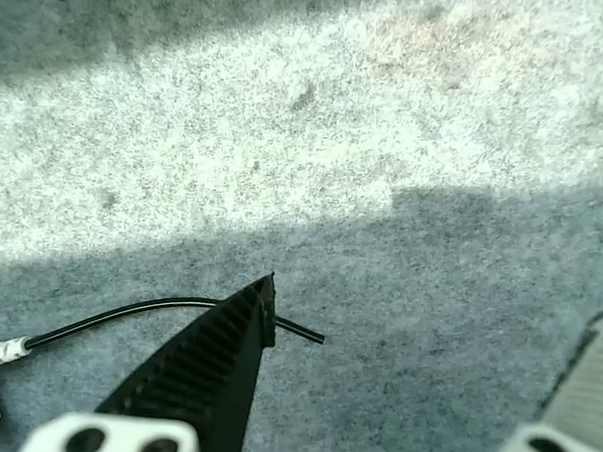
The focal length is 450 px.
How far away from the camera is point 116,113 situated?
165mm

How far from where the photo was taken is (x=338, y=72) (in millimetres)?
157

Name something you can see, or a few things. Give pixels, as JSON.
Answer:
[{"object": "thin cable", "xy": [132, 311]}]

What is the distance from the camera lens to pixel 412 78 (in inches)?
6.18

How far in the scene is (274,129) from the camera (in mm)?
165

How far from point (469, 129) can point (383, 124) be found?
3.1 centimetres

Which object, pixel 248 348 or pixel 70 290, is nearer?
pixel 248 348

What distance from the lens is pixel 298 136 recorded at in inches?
6.51

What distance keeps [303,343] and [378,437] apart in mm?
64

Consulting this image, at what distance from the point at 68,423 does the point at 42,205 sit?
130 millimetres

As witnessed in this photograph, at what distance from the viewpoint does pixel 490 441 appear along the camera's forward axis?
0.697ft

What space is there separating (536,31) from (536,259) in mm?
84

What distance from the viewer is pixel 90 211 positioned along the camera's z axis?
0.587 ft

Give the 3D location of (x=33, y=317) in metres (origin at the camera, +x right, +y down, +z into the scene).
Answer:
(-0.118, 0.040, 0.197)

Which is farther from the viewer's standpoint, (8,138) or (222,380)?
(8,138)

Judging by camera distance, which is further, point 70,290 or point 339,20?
point 70,290

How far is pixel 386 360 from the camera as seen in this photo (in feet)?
0.65

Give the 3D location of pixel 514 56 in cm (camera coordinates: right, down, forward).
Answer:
(7.2, -5.8, 15.3)
